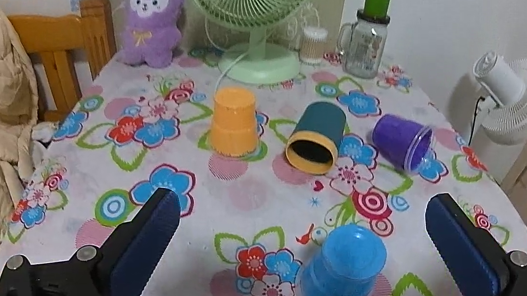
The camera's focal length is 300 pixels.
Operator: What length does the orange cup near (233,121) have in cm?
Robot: 9.6
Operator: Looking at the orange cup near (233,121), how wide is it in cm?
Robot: 5.9
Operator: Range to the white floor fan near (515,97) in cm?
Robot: 69.0
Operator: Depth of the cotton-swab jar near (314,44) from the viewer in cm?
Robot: 65.1
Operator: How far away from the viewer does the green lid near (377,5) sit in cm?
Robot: 57.1
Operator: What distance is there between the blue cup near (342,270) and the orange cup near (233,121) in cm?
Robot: 23.0
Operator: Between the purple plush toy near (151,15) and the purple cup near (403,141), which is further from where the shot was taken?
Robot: purple plush toy
